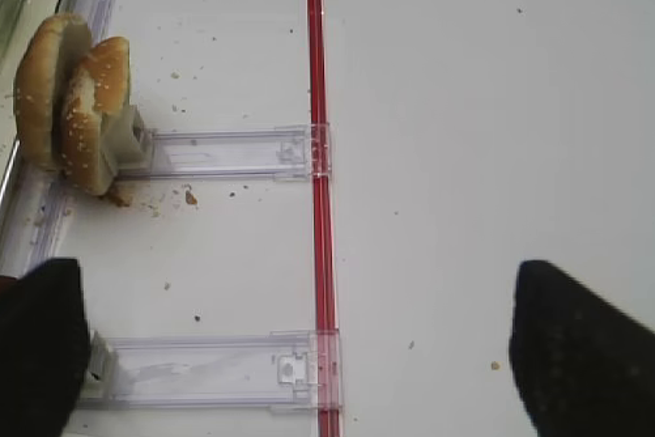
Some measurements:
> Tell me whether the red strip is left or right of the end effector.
right
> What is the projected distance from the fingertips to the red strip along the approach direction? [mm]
210
